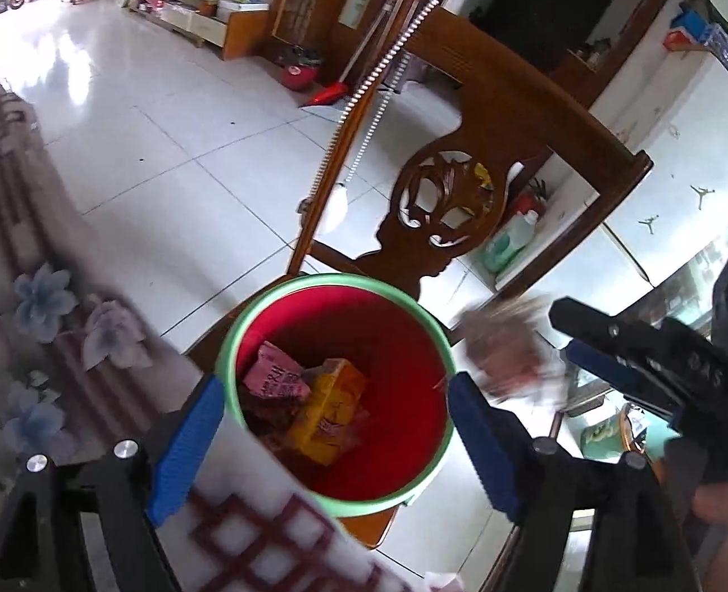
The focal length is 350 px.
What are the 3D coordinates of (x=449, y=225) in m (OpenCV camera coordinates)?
(0.135, -0.110, 0.526)

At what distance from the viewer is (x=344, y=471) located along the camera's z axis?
0.391 meters

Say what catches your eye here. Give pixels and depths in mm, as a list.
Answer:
- white tiled floor (160, 146): 1227 mm
- red bucket (396, 411): 425 mm

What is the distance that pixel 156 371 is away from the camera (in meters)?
0.185

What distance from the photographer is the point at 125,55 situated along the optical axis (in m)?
1.512

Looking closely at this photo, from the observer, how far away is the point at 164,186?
44.66 inches

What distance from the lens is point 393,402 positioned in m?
0.434

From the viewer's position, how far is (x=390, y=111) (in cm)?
212.0

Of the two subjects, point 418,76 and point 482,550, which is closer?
point 482,550

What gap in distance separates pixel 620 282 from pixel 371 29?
175.9 cm

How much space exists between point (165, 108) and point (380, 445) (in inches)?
71.34

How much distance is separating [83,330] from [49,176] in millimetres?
184

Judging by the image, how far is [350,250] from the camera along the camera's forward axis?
1.337 m

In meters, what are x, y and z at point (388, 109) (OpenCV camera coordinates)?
(0.186, -1.270, 2.121)

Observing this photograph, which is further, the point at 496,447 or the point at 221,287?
the point at 221,287

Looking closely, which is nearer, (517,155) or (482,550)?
(517,155)

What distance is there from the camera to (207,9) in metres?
1.607

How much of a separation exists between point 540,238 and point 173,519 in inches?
61.95
